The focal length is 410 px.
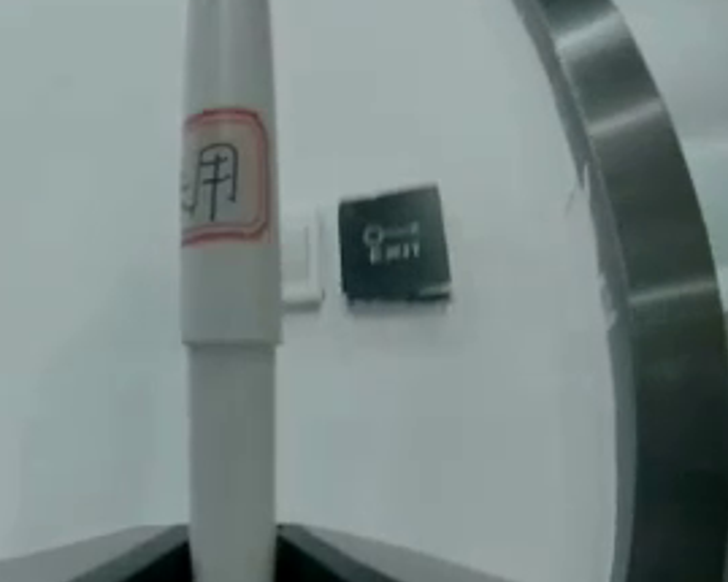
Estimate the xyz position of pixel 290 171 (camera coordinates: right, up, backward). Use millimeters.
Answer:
(-67, 117, -388)

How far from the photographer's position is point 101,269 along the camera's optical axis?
1.335 ft

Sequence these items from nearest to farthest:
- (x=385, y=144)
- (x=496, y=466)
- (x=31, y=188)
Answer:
(x=496, y=466)
(x=385, y=144)
(x=31, y=188)

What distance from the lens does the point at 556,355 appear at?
309 mm

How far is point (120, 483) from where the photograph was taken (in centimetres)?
33.8

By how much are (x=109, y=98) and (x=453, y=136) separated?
459 millimetres

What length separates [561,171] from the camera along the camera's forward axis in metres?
0.342

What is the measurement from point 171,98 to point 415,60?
29.0 centimetres

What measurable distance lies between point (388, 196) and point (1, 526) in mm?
623

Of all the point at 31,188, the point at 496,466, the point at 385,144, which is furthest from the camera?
the point at 31,188

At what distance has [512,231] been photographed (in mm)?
339

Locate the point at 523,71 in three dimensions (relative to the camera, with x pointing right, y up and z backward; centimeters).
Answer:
(15.6, 20.3, -37.0)

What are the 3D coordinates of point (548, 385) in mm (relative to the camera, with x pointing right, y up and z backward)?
(140, -68, -305)

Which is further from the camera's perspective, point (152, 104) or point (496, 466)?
point (152, 104)

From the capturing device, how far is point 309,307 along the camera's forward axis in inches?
13.94

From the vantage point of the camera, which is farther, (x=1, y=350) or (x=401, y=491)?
(x=1, y=350)

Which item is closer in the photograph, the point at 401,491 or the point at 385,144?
the point at 401,491

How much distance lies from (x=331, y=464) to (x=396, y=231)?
0.651 feet

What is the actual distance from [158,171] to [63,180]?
0.581ft

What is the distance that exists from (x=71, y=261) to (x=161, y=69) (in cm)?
28.4

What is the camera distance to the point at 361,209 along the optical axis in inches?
14.10

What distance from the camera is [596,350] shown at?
0.304 metres

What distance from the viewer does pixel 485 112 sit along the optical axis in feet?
1.204
